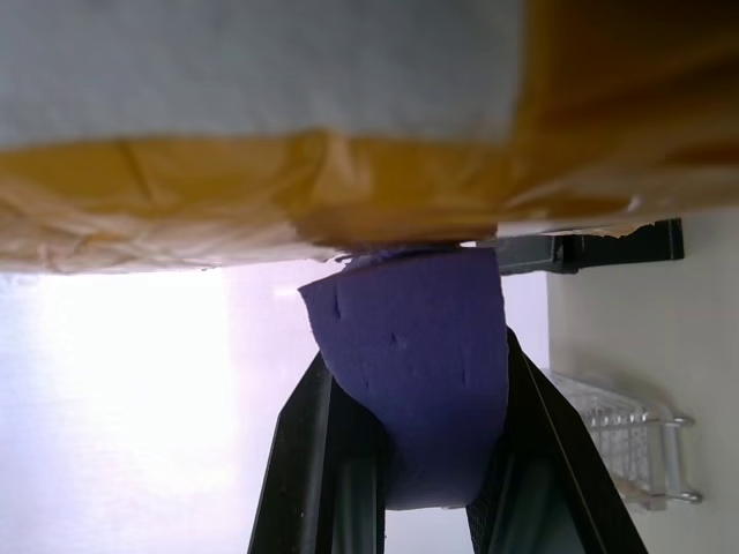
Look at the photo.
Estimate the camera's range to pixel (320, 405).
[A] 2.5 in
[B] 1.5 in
A

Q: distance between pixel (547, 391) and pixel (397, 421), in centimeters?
2.4 cm

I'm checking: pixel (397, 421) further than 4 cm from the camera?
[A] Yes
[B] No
A

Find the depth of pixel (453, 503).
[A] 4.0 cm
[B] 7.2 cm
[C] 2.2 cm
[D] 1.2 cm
B

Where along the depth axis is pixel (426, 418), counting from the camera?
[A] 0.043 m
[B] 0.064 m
B

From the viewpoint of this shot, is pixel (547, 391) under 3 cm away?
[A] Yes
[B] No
B

